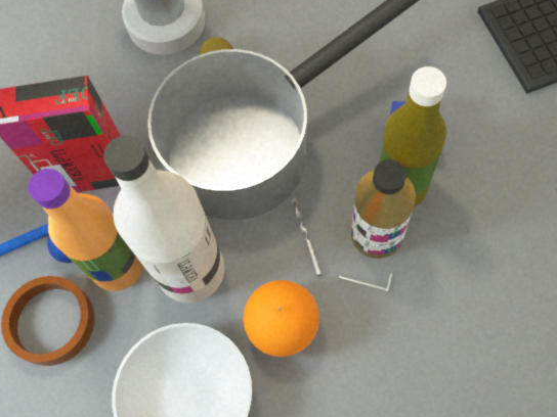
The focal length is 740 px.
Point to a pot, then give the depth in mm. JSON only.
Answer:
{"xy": [247, 119], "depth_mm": 887}

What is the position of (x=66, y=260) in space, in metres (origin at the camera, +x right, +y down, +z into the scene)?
(-0.231, 0.056, 0.810)

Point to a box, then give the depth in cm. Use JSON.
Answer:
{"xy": [57, 129], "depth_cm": 72.6}

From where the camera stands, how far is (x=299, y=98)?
80.2 centimetres

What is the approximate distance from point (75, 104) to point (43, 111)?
30 millimetres

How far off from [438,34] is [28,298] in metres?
0.582

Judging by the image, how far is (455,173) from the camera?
2.793 ft

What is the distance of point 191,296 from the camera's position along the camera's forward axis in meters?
0.791

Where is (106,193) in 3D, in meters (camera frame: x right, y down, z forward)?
(-0.200, -0.018, 0.865)

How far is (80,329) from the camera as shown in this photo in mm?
784

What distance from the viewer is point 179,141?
2.889 ft

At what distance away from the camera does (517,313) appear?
78.9 cm

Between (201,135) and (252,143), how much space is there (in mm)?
63

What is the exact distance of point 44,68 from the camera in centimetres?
93.2

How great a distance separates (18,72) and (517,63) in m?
0.618

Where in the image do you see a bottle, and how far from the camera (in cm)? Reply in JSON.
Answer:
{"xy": [382, 210], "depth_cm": 70.2}

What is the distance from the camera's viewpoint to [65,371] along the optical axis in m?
0.793
